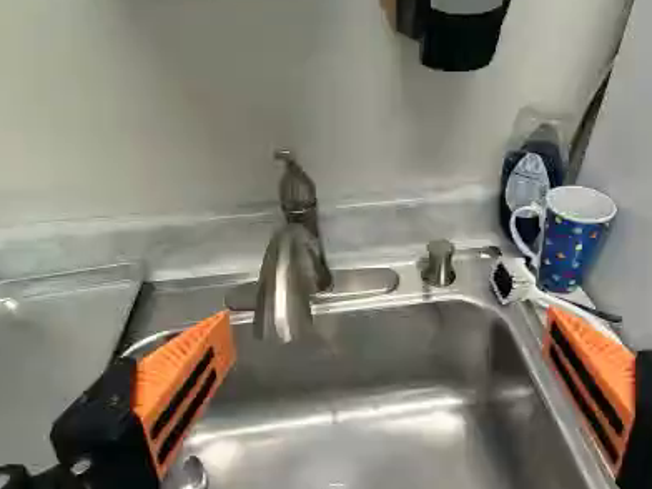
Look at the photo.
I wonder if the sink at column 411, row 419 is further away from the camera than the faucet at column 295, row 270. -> Yes
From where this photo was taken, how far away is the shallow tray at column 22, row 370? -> About 57.3 centimetres
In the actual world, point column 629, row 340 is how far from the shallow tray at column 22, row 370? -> About 79.0 centimetres
